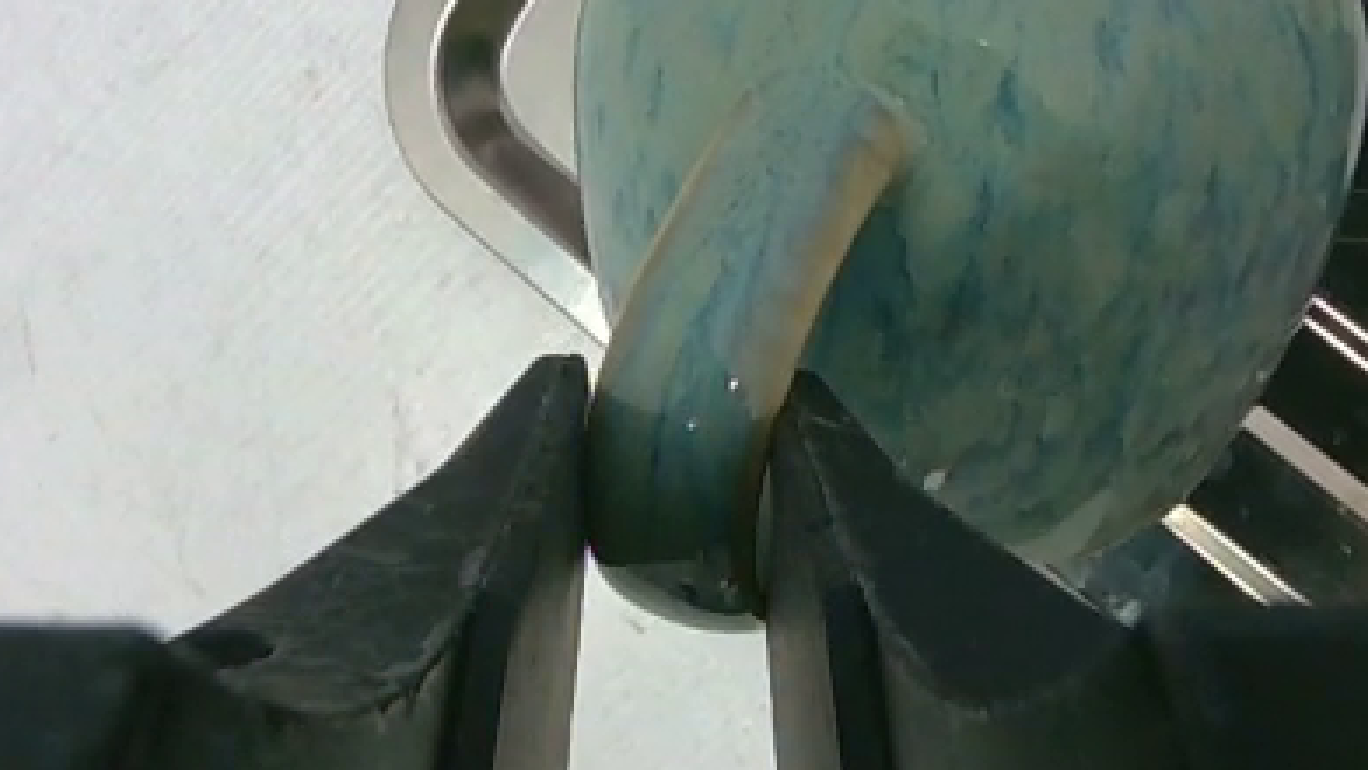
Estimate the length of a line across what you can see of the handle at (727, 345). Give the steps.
Physical size ~ 6.0 cm
Edges: (643, 605), (816, 72)
Size in the image = sqrt((816 - 643)**2 + (605 - 72)**2) = 560 px
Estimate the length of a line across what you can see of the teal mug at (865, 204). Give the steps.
Physical size ~ 9.6 cm
Edges: (587, 211), (1346, 194)
Size in the image = sqrt((1346 - 587)**2 + (211 - 194)**2) = 759 px
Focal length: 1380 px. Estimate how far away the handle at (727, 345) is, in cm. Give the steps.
Depth = focal length * physical size / size in the image = 1380 * 6.0 / 560 = 14.8 cm
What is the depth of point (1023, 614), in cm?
7.9
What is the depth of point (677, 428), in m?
0.130
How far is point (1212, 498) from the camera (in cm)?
24.7
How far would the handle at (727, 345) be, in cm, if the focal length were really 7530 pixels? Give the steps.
Depth = focal length * physical size / size in the image = 7530 * 6.0 / 560 = 80.7 cm
